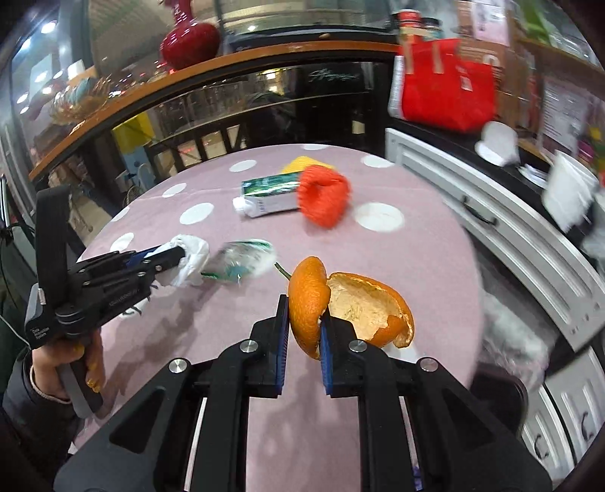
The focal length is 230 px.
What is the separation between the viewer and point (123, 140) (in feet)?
2.894

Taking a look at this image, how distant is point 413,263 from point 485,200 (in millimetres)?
323

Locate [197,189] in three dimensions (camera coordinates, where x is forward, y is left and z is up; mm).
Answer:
(486, 245, 127)

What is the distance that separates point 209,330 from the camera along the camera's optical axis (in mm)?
217

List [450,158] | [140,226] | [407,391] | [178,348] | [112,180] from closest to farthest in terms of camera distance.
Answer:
[407,391], [178,348], [140,226], [450,158], [112,180]

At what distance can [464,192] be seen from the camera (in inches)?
17.15

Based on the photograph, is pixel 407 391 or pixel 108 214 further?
pixel 108 214

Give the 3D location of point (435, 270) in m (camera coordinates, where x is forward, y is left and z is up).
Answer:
(0.233, -0.148, -0.029)

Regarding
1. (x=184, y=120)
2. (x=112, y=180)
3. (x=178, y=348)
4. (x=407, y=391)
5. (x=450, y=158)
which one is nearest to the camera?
(x=407, y=391)

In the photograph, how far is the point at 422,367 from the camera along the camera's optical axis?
0.062 metres

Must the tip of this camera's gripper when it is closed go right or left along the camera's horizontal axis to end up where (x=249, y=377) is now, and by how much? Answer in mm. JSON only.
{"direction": "left", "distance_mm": 18}

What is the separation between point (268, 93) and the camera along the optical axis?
106.0cm

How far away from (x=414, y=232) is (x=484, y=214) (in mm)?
279

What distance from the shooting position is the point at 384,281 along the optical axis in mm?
235

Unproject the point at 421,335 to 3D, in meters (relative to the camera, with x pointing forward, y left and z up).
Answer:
(0.182, -0.107, -0.083)

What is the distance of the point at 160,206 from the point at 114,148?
2.718 feet

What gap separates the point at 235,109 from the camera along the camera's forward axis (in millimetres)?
1060

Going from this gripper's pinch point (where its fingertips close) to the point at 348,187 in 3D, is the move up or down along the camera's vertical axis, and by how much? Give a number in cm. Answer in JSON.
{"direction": "up", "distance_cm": 11.4}

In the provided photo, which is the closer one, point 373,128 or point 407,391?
point 407,391

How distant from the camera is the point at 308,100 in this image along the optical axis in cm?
108.7

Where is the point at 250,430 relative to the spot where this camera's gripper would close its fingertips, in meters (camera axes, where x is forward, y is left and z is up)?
(0.011, 0.044, -0.112)

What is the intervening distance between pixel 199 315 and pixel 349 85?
1.315 m

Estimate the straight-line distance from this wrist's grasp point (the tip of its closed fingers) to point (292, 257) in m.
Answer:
0.154

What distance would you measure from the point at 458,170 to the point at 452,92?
7.86 inches

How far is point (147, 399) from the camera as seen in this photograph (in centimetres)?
4.5

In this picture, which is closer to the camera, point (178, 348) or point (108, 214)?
point (178, 348)

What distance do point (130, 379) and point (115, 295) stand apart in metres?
0.137
